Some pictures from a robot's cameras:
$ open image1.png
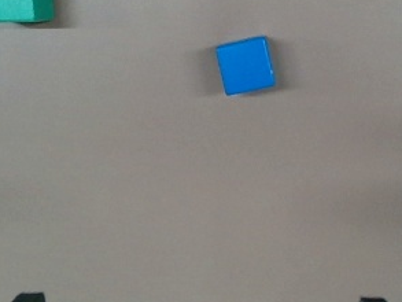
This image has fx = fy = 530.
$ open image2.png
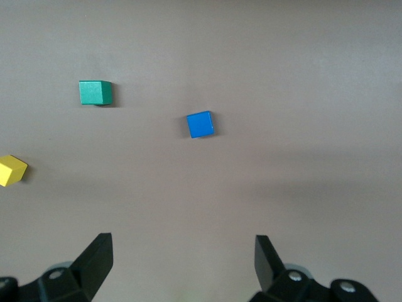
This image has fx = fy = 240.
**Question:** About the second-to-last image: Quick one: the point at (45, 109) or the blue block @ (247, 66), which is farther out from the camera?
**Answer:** I think the point at (45, 109).

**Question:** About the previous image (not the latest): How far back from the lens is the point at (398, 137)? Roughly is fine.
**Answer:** The camera is 560 mm from the point at (398, 137).

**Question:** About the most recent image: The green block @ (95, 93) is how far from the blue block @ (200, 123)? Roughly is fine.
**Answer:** It comes to 226 mm.

